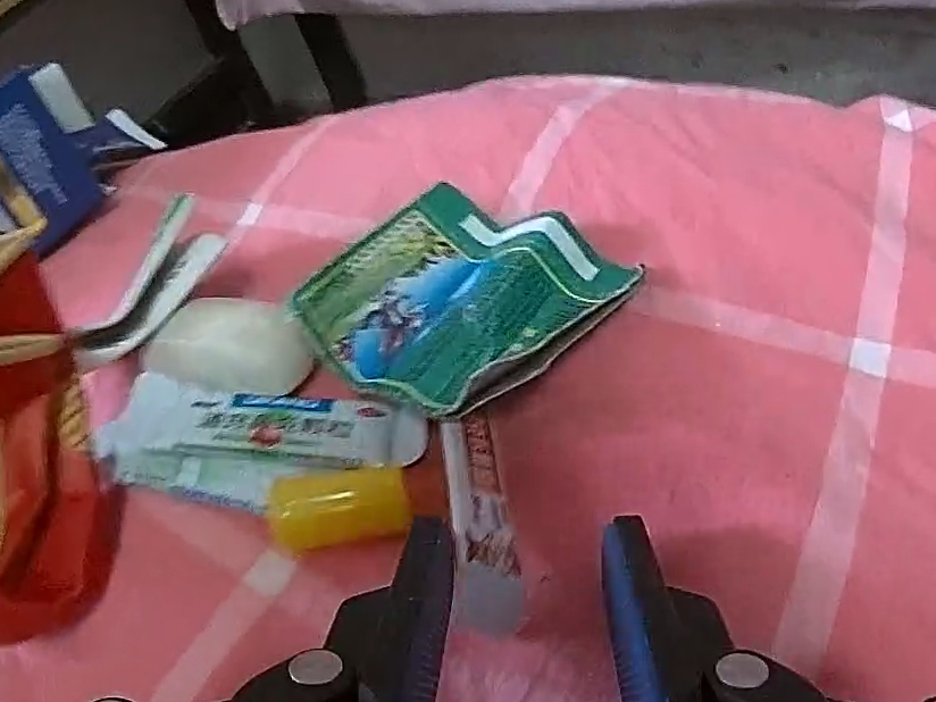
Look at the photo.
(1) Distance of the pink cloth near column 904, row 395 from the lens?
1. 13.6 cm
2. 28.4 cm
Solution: 1
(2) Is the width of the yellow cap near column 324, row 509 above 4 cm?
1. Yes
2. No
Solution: 2
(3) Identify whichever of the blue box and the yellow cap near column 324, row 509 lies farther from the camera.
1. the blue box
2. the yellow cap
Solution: 1
